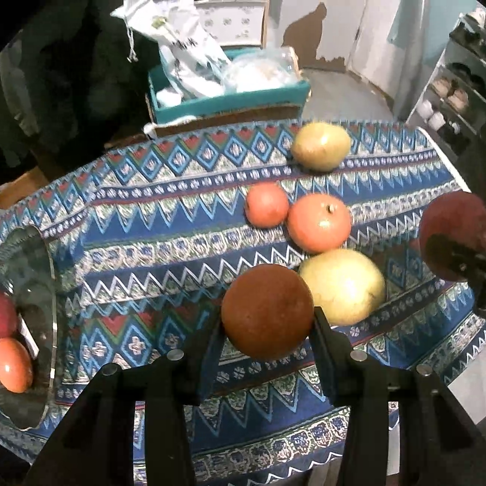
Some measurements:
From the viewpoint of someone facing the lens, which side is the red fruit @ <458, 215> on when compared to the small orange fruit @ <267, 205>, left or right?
left
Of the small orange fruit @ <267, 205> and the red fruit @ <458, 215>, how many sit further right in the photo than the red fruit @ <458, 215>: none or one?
none
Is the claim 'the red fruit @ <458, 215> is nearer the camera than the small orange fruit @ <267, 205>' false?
no
